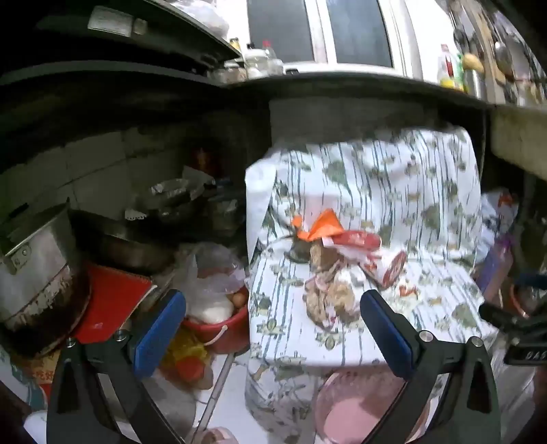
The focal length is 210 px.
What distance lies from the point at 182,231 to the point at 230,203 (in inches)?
6.87

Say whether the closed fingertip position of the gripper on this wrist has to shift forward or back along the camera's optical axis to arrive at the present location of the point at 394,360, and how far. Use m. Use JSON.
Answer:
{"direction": "back", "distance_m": 0.064}

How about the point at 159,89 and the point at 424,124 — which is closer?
the point at 159,89

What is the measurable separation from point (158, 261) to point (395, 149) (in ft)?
2.215

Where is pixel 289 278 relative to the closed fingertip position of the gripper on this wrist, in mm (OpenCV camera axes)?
(36, 75, 341)

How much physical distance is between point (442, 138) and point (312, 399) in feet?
2.467

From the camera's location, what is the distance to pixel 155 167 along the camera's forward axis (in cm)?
73.7

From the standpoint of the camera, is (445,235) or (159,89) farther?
(445,235)

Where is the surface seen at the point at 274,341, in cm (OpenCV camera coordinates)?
(0.2, 19.0, 32.5)

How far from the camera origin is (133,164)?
63.3 cm

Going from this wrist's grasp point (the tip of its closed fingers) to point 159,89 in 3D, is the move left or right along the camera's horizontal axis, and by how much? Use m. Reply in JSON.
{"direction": "left", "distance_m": 0.212}

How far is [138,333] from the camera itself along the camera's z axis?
2.63 inches

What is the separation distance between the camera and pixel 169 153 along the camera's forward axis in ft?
2.543

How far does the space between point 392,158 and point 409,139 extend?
0.087 meters

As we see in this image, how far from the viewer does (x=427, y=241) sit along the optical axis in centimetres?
47.2

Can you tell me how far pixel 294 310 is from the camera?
0.386 metres

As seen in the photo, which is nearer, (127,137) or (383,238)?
(383,238)

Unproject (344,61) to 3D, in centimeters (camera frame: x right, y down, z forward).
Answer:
(32.5, -77.7, 69.2)

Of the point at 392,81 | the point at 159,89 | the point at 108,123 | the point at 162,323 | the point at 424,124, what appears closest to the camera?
the point at 162,323

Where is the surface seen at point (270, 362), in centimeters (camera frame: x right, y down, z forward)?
(-0.5, 22.2, 30.1)

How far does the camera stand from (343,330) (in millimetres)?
329

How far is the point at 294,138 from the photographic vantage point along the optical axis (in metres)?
0.784

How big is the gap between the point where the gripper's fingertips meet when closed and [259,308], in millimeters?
283

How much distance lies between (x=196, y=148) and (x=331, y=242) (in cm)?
65.1

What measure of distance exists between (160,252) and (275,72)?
74.6cm

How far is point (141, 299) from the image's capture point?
0.258m

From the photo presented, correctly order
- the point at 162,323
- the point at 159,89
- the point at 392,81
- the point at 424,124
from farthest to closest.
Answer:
the point at 424,124, the point at 392,81, the point at 159,89, the point at 162,323
